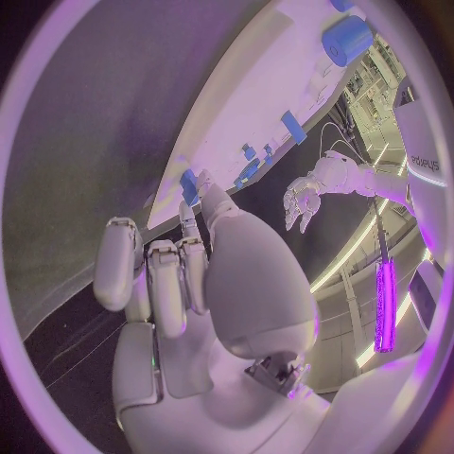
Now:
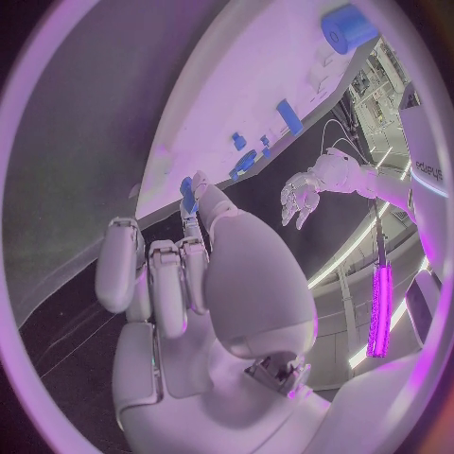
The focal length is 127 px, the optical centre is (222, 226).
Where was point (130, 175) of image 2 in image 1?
[147, 185]
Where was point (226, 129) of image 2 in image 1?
[237, 141]
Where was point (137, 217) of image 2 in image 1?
[149, 226]
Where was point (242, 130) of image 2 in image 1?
[251, 141]
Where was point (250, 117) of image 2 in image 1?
[258, 129]
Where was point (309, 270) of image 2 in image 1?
[313, 272]
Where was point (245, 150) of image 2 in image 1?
[251, 160]
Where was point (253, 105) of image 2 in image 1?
[261, 118]
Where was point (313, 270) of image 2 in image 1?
[316, 272]
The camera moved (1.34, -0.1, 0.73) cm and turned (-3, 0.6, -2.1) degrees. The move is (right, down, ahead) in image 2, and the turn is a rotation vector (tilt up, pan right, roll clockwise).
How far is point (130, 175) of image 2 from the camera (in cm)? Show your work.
Match in image 1: (147, 185)
Lens distortion: too large to triangulate
Depth by eye ≈ 9.3 cm
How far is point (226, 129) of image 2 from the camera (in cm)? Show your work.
Match in image 1: (237, 141)
Lens distortion: too large to triangulate
Depth by eye ≈ 11.0 cm
